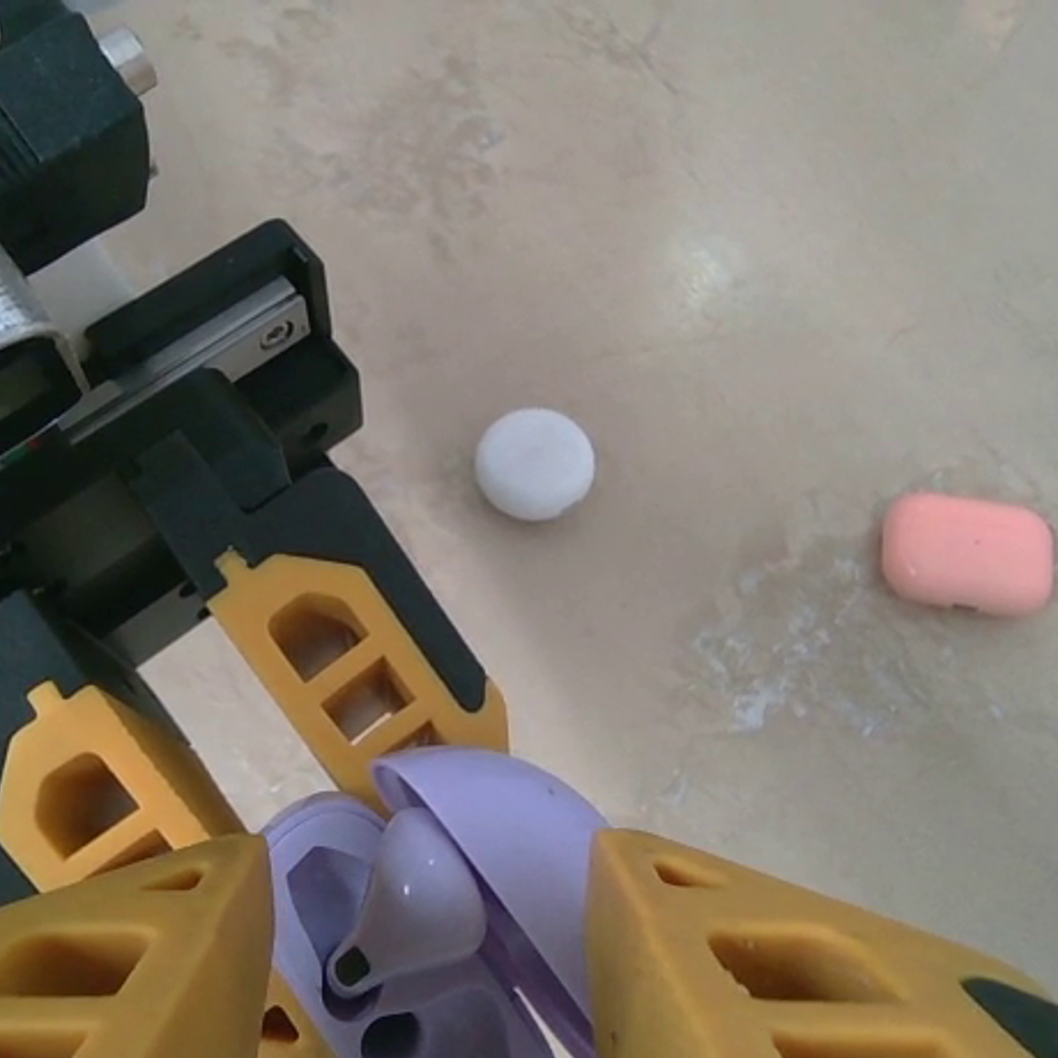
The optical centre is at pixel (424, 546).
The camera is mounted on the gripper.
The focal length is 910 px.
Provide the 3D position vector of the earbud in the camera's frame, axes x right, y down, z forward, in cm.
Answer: (-0.1, 3.8, 9.8)
